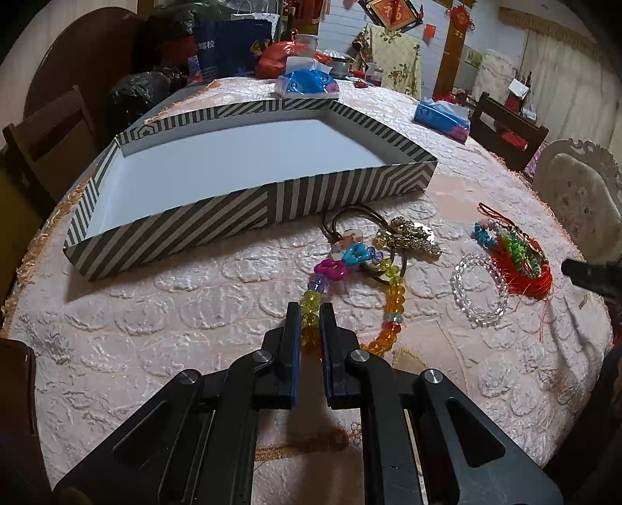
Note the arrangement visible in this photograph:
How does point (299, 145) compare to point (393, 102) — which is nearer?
point (299, 145)

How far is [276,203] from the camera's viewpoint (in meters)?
0.15

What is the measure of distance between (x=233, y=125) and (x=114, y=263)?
259 millimetres

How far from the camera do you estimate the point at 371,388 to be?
62mm

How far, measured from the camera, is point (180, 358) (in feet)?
0.34

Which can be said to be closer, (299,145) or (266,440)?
(266,440)

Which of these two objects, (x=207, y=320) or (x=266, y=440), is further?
(x=207, y=320)

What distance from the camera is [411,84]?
2.30 metres

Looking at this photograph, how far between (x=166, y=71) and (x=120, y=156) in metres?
0.89

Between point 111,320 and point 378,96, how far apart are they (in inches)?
32.14

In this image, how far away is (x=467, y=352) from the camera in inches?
4.64

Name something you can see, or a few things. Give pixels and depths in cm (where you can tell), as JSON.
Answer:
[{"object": "bead string", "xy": [335, 270]}, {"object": "box", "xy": [163, 229], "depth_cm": 12.7}]

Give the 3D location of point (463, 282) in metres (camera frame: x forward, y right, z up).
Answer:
(0.155, 0.120, -0.022)

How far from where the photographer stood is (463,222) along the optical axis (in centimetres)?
20.6

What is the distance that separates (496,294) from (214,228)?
0.22m

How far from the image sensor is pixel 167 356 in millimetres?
103

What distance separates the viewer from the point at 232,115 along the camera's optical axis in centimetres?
28.6

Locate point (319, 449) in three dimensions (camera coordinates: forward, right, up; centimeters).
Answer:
(8.3, 0.6, -8.9)
